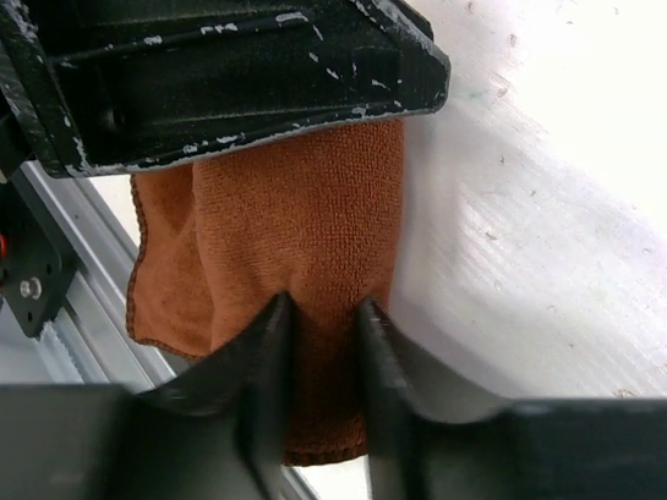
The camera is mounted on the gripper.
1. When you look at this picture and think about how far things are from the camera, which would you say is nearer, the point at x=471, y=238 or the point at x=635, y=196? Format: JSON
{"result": "point at x=635, y=196"}
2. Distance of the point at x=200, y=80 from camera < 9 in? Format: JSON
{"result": true}
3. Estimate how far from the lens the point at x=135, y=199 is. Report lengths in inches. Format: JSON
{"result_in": 8.1}
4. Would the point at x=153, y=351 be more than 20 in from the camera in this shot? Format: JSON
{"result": false}
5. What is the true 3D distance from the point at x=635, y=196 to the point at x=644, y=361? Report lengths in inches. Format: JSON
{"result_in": 1.8}
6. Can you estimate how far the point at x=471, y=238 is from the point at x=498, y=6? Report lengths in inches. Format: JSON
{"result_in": 2.8}
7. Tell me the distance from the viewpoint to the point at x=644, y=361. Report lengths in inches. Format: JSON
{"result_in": 5.1}
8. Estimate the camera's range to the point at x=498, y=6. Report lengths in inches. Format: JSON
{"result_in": 5.7}
